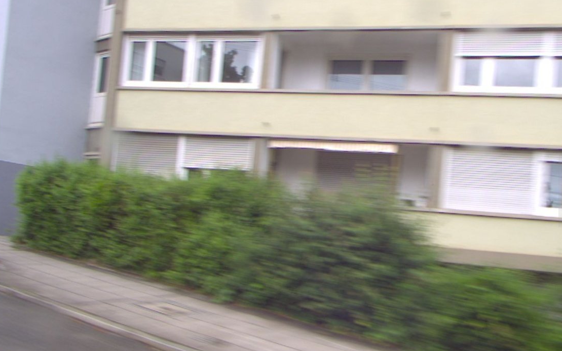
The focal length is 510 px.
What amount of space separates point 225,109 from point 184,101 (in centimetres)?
127

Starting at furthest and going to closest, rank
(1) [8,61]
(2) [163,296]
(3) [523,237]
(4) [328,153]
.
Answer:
(1) [8,61], (4) [328,153], (3) [523,237], (2) [163,296]

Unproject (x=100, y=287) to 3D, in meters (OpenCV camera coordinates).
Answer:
(-3.14, 1.92, 9.34)

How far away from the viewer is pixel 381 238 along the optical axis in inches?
281

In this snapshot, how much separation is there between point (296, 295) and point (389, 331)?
1897 millimetres

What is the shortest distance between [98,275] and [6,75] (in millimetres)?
8137

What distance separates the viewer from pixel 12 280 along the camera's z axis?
9.35 m

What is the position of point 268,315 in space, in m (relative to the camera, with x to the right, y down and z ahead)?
(-0.21, 2.19, 8.17)

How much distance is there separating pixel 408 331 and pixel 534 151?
6.78 m

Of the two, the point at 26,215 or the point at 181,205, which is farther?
the point at 26,215

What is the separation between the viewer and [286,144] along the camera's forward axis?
13.6 meters

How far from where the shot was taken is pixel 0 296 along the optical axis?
8397 millimetres

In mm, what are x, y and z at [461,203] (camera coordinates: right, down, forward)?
(4324, 610, 11749)

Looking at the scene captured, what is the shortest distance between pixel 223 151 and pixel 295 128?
215 cm

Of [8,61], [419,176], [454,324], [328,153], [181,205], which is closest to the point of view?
[454,324]

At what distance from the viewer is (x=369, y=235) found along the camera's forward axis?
7.10 m

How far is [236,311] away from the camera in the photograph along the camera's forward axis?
27.3ft

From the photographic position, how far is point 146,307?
26.4 ft

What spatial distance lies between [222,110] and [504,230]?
799 centimetres

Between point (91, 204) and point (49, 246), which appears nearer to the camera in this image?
point (91, 204)

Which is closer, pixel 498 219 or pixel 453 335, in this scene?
pixel 453 335

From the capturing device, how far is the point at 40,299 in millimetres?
8017

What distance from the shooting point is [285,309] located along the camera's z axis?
8.29 m
